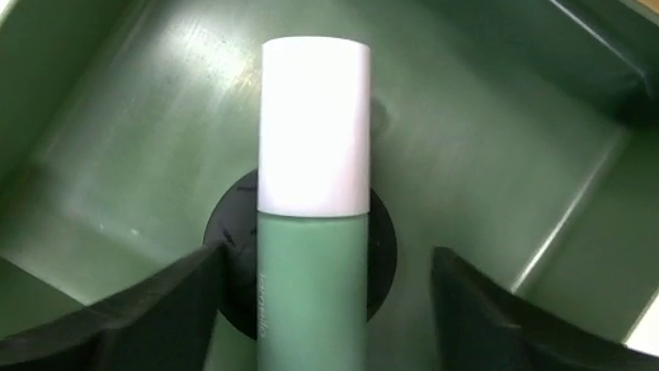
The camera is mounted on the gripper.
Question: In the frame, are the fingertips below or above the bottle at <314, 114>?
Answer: Below.

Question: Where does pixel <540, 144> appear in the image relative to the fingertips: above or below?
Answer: Above.

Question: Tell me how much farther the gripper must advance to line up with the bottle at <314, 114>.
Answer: 11 millimeters.

